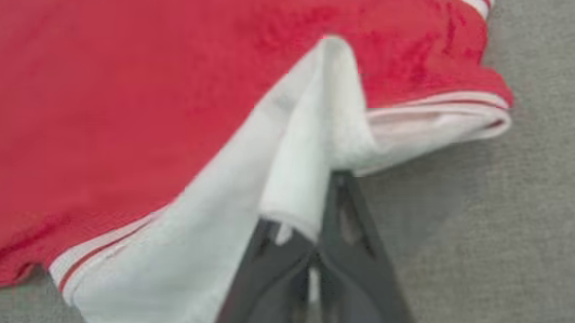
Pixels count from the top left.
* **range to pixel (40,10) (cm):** 27
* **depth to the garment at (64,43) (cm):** 26
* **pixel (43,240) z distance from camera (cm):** 22
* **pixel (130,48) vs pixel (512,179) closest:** pixel (512,179)
